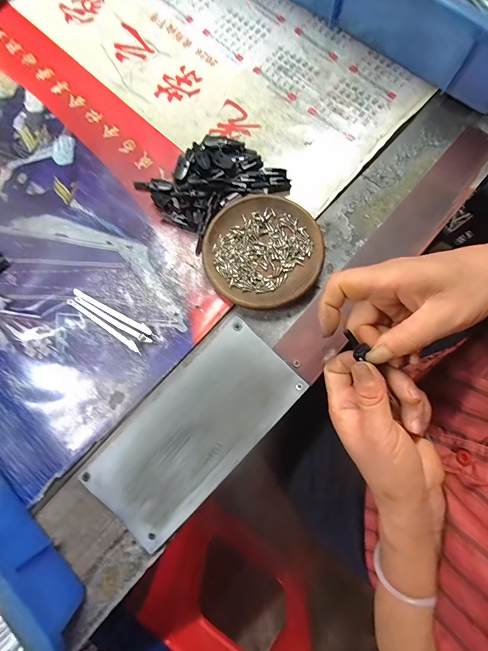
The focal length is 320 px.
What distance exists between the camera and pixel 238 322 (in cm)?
31.0

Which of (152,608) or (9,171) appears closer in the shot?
(9,171)

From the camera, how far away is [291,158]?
13.62 inches

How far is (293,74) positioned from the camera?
0.363 meters

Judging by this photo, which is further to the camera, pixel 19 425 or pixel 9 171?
pixel 9 171

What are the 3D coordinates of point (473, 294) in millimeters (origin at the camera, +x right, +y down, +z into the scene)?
(149, -20, 210)

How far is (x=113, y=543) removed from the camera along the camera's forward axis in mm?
282

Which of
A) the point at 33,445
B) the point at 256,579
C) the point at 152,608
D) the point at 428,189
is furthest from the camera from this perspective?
the point at 256,579

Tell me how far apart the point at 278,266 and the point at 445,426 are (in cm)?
22.3

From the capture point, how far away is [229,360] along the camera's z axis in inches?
11.97

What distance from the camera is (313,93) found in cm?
35.8

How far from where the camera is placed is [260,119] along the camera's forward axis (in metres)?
0.355

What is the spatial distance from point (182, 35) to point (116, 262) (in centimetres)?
28.5

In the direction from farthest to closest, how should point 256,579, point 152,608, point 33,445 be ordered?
1. point 256,579
2. point 152,608
3. point 33,445

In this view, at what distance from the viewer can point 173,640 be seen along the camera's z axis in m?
0.423

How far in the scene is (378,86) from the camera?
35.6 cm

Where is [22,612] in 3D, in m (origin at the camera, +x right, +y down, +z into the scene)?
(-0.142, 0.184, 0.206)

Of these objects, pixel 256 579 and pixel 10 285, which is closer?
pixel 10 285

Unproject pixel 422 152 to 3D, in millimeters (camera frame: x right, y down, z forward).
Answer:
(190, -185, 342)

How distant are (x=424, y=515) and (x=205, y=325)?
23.8cm

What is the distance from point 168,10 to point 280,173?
0.256 metres

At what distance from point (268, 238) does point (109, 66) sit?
28.1cm

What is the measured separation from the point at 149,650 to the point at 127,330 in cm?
37.8
